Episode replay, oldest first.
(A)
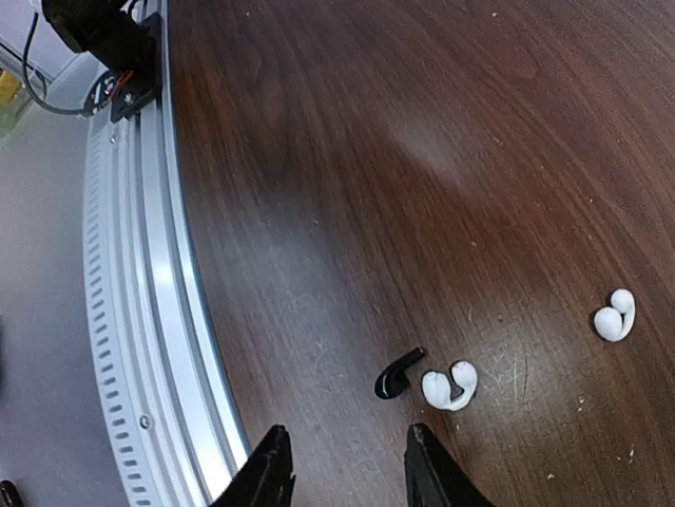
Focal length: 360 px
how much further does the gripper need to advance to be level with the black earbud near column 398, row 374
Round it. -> 0.08 m
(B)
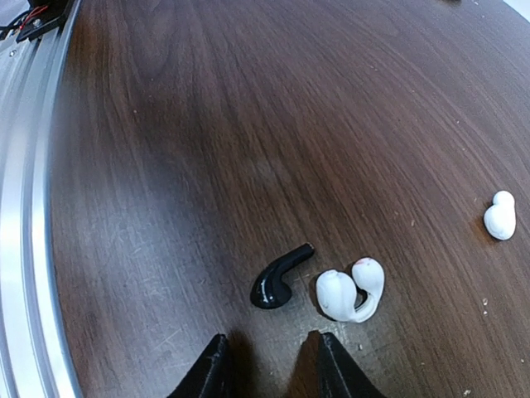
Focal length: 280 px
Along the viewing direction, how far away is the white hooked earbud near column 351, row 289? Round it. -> 0.10 m
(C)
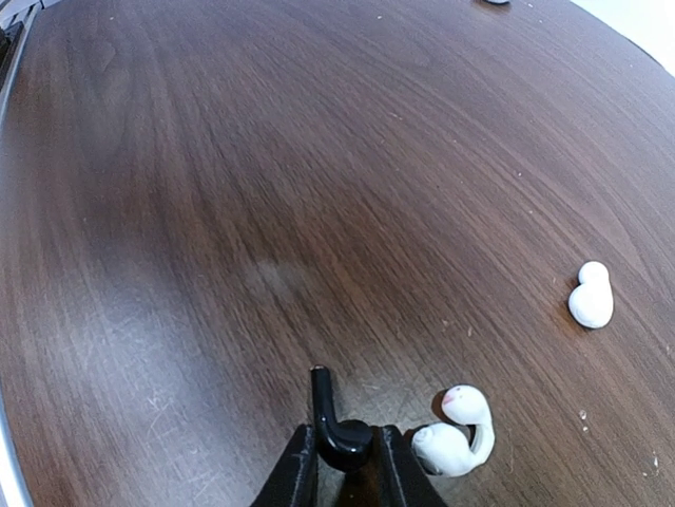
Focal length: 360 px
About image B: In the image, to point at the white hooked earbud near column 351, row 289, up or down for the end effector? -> Up
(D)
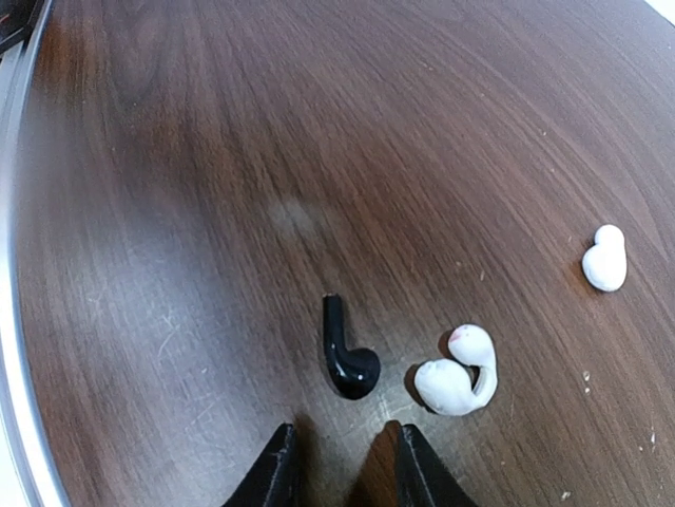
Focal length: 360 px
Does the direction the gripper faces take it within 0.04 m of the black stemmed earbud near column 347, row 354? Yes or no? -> Yes
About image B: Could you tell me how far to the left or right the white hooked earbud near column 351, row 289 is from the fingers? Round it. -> 0.03 m right
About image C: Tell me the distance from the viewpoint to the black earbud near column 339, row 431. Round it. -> 0.09 m
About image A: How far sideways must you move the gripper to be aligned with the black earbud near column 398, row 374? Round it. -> 0.03 m right
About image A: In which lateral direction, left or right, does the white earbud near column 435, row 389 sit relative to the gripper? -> Right
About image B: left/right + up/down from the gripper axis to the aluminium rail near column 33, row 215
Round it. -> 0.13 m left, 0.03 m up
